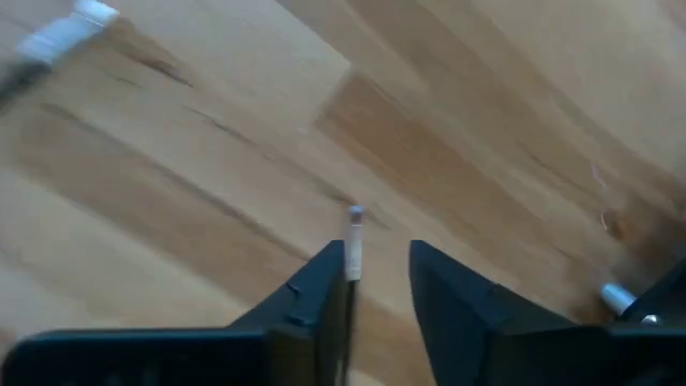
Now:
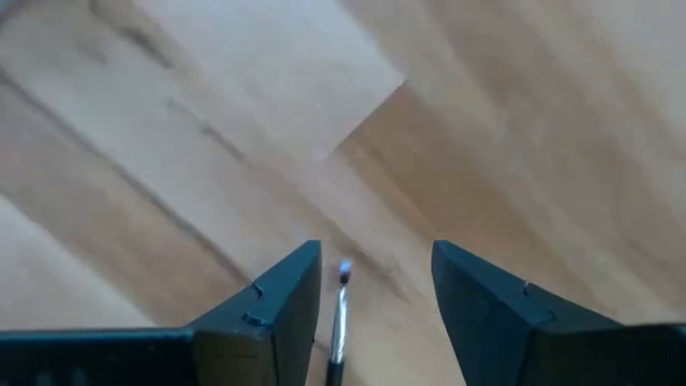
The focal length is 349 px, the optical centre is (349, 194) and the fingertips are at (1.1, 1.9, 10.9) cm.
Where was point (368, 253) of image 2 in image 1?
[352, 197]
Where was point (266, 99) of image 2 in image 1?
[256, 96]
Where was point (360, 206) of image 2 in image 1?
[339, 164]
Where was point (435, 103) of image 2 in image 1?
[376, 79]
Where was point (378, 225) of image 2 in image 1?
[355, 176]
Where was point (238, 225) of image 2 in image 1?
[253, 194]
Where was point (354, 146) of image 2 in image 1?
[326, 120]
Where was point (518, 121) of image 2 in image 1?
[437, 83]
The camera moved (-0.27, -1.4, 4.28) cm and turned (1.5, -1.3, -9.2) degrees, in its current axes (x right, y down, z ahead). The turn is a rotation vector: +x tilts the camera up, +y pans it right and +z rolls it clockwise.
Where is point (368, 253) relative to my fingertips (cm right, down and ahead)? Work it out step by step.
Same point in image 1: (352, 197)
Lens distortion: small
With the camera's turn undone = (352, 197) rotated by (-1.5, 1.3, 9.2) degrees = (359, 207)
Parallax in y = 207 - 253 = -46 px
Pixels from centre = 207 - 194 = 13 px
Depth = (focal length * move down - pixels from centre * move ahead) / parallax = (349 * (-1.4) - 13 * 4.28) / (-46) = (-488.6 - 55.64) / (-46) = -544.24 / (-46) = 11.8 cm
Right of the camera = (x - centre x) * depth / focal length = (368 - 349) * 11.8 / 349 = 0.6 cm
Down from the camera = (y - centre y) * depth / focal length = (253 - 194) * 11.8 / 349 = 2.0 cm
From the fingertips = (right, down, depth) - fingertips = (0.6, 2.0, 11.8) - (1.1, 1.9, 10.9) = (-0.5, 0.1, 0.9) cm
Would closing now pinch that exact spot? maybe
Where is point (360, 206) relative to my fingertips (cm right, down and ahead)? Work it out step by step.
Same point in image 1: (339, 164)
Lens distortion: small
With the camera's turn undone = (339, 164) rotated by (-1.5, 1.3, 9.2) degrees = (351, 173)
Parallax in y = 173 - 206 = -33 px
Pixels from centre = 173 - 194 = -21 px
Depth = (focal length * move down - pixels from centre * move ahead) / parallax = (349 * (-1.4) - (-21) * 4.28) / (-33) = (-488.6 - (-89.88)) / (-33) = -398.72 / (-33) = 12.1 cm
Right of the camera = (x - centre x) * depth / focal length = (360 - 349) * 12.1 / 349 = 0.4 cm
Down from the camera = (y - centre y) * depth / focal length = (206 - 194) * 12.1 / 349 = 0.4 cm
From the fingertips = (right, down, depth) - fingertips = (0.4, 0.4, 12.1) - (1.1, 1.9, 10.9) = (-0.7, -1.5, 1.2) cm
Would closing now pinch that exact spot? no
